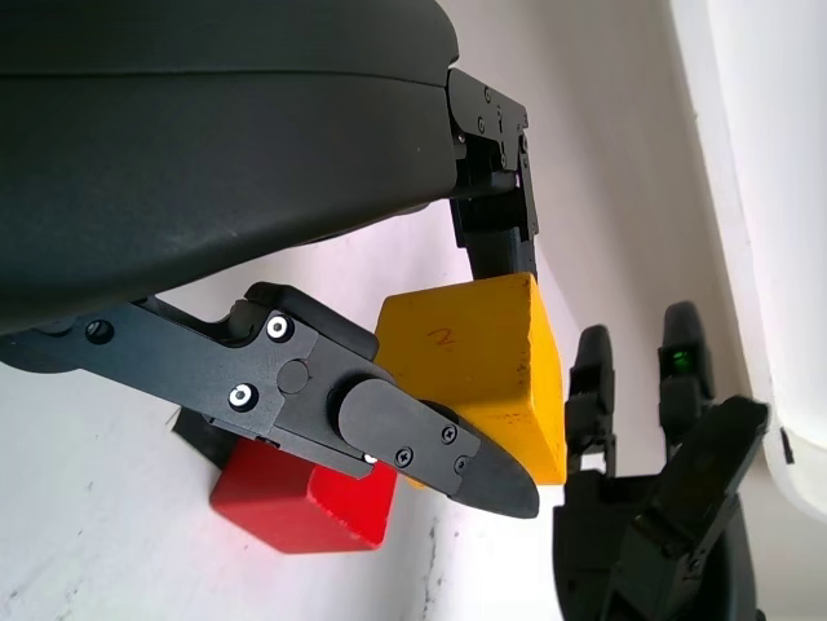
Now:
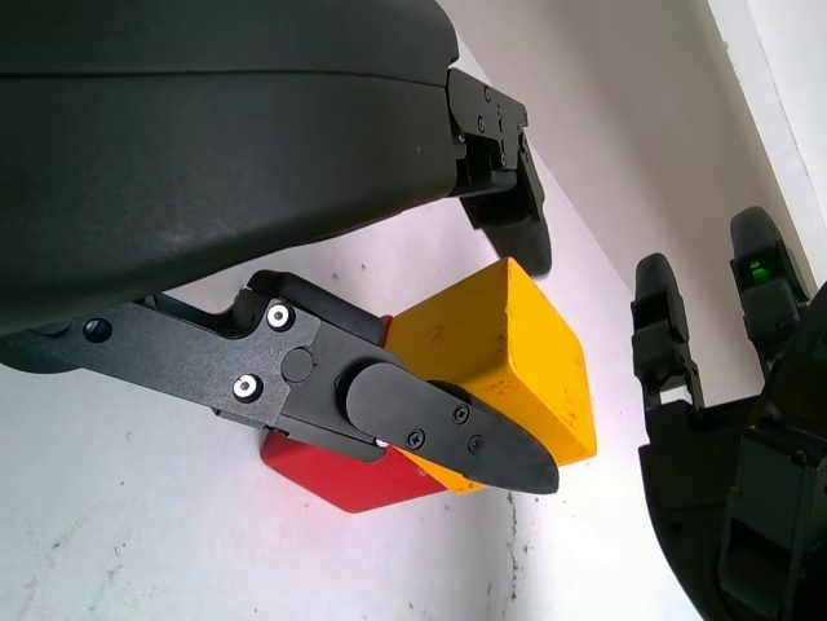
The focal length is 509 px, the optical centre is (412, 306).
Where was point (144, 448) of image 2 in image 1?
[104, 498]
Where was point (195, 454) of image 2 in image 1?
[151, 503]
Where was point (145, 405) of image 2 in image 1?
[109, 457]
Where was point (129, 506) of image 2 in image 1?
[85, 554]
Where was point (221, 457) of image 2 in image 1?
[174, 504]
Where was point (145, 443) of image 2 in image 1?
[106, 493]
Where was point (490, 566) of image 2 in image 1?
[405, 598]
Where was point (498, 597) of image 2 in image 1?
out of view
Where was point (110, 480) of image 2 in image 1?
[70, 530]
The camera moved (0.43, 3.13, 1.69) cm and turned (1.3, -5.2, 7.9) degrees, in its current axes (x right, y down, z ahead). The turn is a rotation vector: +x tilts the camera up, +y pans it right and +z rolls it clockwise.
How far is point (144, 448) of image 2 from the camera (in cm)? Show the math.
Match in image 1: (104, 498)
Lens distortion: small
Without the rotation = (104, 498) rotated by (-1.3, 5.2, -7.9) degrees = (190, 538)
Shift in y = 538 − 448 = 90 px
Pixels from centre = 538 − 306 = 232 px
Depth = (focal length × move down − pixels from centre × move ahead) ÷ shift = (509 × 3.13 − 232 × 1.69) ÷ 90 = (1593.17 − 392.08) ÷ 90 = 1201.09 ÷ 90 = 13.3 cm
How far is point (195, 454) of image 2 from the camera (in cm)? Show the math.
Match in image 1: (151, 503)
Lens distortion: small
Without the rotation = (151, 503) rotated by (-1.3, 5.2, -7.9) degrees = (234, 539)
Shift in y = 539 − 454 = 85 px
Pixels from centre = 539 − 306 = 233 px
Depth = (focal length × move down − pixels from centre × move ahead) ÷ shift = (509 × 3.13 − 233 × 1.69) ÷ 85 = (1593.17 − 393.77) ÷ 85 = 1199.4 ÷ 85 = 14.1 cm
